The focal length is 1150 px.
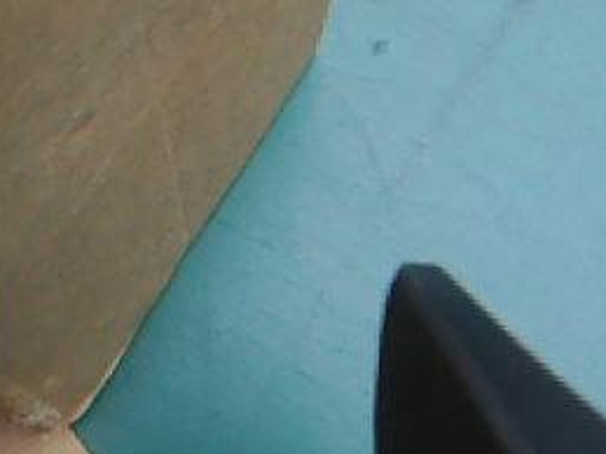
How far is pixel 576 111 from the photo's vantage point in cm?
27.0

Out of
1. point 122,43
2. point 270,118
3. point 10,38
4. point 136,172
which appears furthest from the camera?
point 270,118

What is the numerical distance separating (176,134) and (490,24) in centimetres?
12.3

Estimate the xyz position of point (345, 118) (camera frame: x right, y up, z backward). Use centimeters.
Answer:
(1.0, 2.4, -26.4)

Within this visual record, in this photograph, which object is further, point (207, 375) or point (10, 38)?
point (207, 375)

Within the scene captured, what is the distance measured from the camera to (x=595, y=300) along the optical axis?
0.263 metres

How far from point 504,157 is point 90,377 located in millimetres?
105

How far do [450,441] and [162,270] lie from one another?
0.427 feet

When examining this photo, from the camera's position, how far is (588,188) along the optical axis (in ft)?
0.877

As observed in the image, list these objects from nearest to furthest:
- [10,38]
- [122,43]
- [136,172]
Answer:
[10,38], [122,43], [136,172]

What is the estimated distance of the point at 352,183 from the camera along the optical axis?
26.2 centimetres

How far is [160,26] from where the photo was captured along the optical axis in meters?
0.131

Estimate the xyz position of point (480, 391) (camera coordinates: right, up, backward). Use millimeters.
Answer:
(14, -13, -97)

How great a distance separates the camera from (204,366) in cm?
25.3

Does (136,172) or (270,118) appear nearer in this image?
(136,172)

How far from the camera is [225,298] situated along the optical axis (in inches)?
10.05

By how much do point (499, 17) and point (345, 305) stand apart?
0.076 metres

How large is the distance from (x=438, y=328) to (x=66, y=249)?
0.065 meters

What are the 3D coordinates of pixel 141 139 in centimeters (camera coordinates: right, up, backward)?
(-2.1, 1.1, -15.2)

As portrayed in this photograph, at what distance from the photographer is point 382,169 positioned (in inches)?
10.36

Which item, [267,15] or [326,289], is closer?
[267,15]

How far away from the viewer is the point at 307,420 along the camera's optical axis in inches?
9.97
